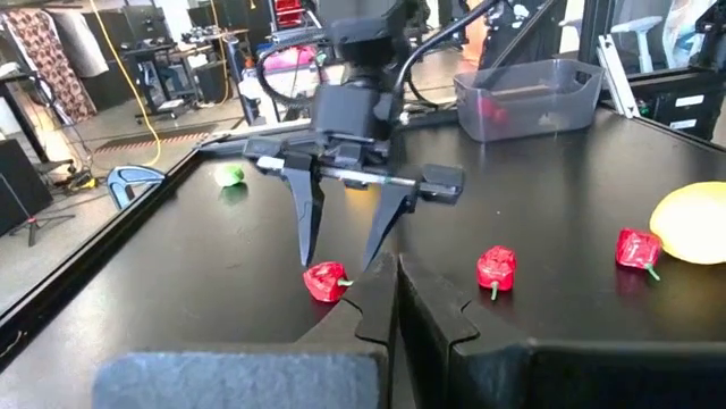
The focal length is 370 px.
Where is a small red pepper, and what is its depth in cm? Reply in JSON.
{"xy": [497, 260], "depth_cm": 27.5}
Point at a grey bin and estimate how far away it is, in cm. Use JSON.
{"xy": [525, 107], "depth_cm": 52.1}
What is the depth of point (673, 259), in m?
0.28
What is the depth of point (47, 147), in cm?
342.1
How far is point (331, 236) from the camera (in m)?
0.38
